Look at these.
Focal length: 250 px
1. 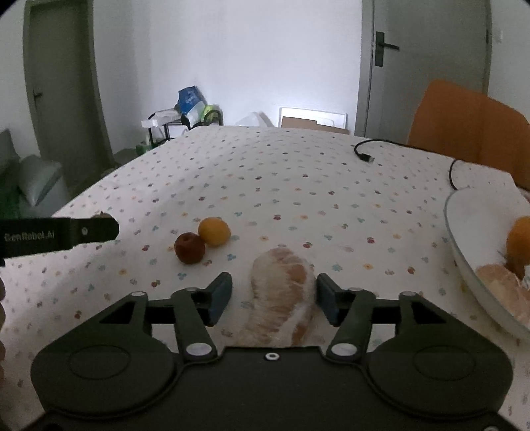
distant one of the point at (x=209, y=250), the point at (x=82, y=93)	The point at (x=82, y=93).
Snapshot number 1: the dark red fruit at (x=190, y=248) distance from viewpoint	176 mm.
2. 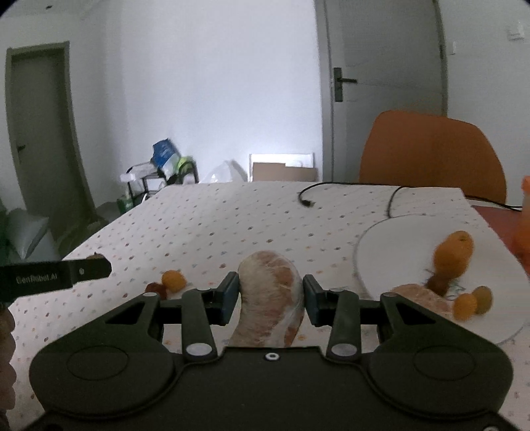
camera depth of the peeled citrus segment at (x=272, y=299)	112 mm.
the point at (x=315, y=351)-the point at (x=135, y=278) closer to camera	The point at (x=315, y=351).
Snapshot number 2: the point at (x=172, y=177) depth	1759 mm.
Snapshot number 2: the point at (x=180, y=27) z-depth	1380 mm.
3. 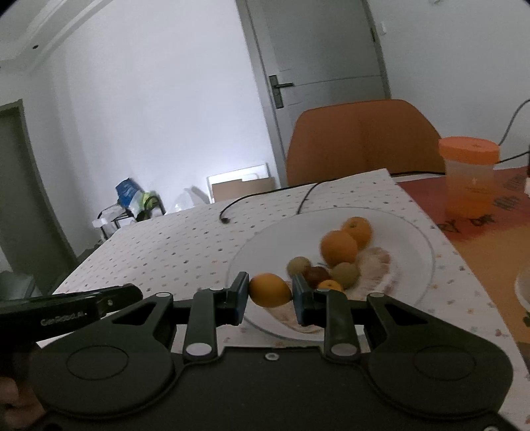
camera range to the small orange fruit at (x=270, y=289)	122 mm.
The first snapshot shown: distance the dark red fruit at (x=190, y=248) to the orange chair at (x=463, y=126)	680 mm.
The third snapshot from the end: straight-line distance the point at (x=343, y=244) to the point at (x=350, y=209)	52 mm.
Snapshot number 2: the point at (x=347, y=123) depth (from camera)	1471 mm.
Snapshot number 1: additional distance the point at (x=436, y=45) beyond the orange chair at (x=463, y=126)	490 mm.
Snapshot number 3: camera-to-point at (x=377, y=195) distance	407 mm.
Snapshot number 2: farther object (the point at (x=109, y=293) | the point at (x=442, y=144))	The point at (x=442, y=144).
